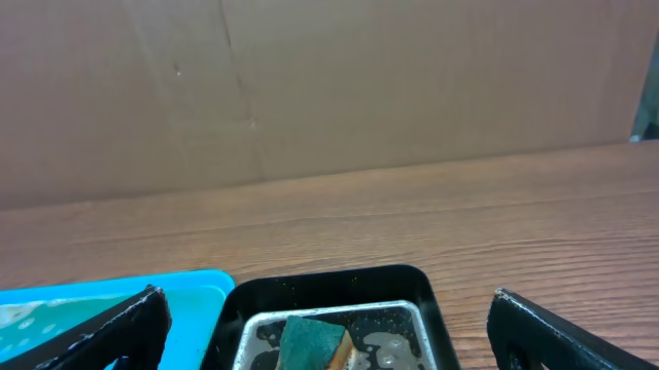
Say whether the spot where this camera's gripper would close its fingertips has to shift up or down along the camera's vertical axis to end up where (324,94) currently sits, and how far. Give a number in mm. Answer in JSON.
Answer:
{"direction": "up", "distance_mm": 188}

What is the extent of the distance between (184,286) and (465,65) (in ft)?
1.718

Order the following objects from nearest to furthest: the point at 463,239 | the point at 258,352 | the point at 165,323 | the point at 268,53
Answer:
the point at 165,323
the point at 258,352
the point at 463,239
the point at 268,53

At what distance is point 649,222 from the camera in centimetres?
38.2

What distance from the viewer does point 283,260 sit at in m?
0.419

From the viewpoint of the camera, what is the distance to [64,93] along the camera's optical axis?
1.941ft

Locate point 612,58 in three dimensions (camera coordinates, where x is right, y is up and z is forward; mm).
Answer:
(450, 198, 522)

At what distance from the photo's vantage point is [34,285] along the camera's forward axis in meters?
0.449

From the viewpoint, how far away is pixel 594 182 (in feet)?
1.567

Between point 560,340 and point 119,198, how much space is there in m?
0.780

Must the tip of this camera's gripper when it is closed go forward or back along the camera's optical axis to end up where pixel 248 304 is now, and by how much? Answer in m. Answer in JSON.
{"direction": "forward", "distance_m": 0.231}

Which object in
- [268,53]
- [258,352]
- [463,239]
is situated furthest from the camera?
[268,53]

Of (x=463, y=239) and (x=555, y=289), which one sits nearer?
(x=555, y=289)

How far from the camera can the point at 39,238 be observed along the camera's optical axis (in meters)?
0.573

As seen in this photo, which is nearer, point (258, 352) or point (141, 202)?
point (258, 352)

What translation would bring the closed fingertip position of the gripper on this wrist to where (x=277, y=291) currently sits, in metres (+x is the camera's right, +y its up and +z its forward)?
(-0.048, -0.071, 0.232)

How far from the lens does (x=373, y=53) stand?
1.769 feet

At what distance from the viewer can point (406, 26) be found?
1.700 ft

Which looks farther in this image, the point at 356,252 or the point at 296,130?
the point at 296,130

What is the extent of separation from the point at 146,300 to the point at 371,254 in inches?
13.38

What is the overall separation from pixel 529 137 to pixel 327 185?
0.367 meters

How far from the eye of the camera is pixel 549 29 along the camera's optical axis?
0.510 m

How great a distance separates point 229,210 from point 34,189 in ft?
1.529

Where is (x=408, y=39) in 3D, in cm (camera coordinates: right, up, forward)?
(12.9, 22.8, 52.6)

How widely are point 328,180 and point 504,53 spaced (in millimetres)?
354

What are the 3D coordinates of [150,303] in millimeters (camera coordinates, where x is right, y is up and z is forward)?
(-45, -31, 86)

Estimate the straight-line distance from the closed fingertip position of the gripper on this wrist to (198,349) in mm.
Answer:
273
